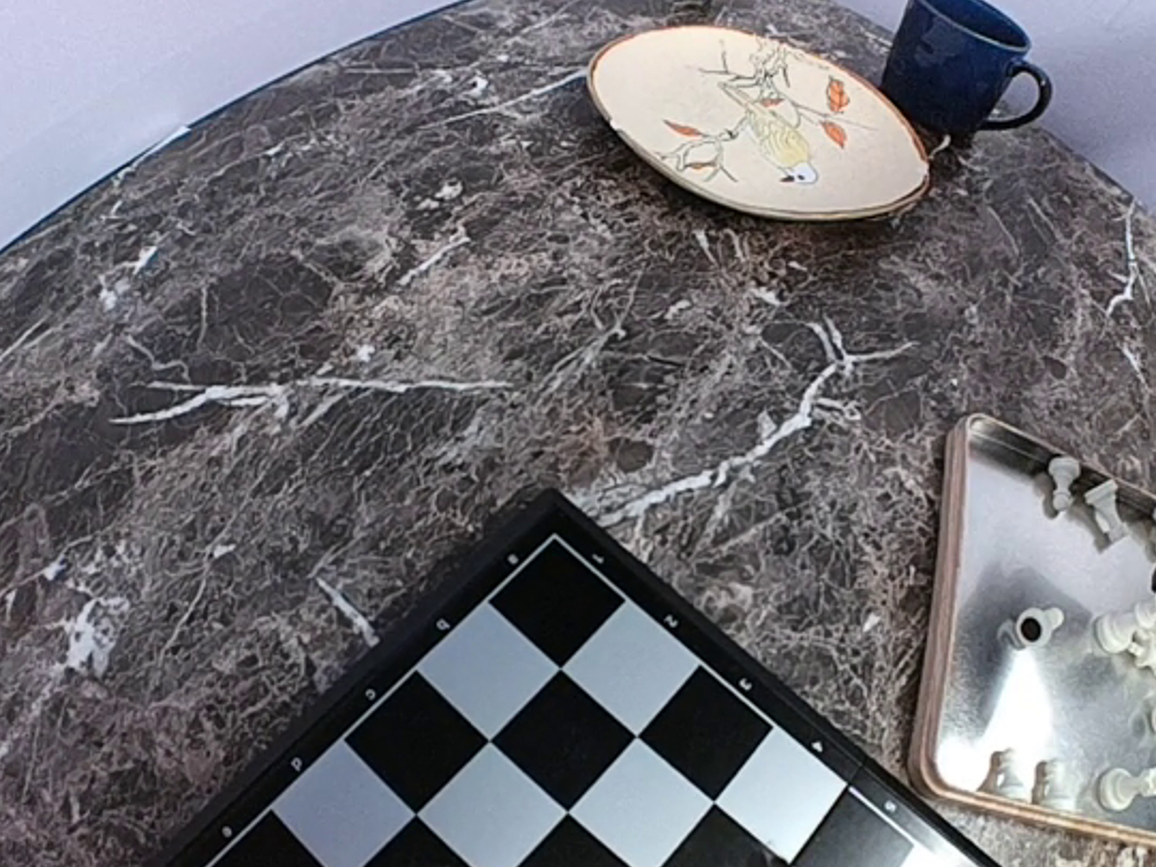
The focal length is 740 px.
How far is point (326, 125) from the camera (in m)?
0.359
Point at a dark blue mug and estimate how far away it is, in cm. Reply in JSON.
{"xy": [955, 61], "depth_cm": 37.8}
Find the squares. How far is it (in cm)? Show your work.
Position in the image: (566, 784)
Opposite edges: (527, 705), (600, 774)
Size in the image = √((600 - 527)² + (774 - 705)²) = 100 px
True size ≈ 3.0 cm
Depth = focal length × true size / size in the image = 740 × 3.0 / 100 = 22.2 cm
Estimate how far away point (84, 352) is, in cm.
27.6
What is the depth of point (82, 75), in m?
0.295
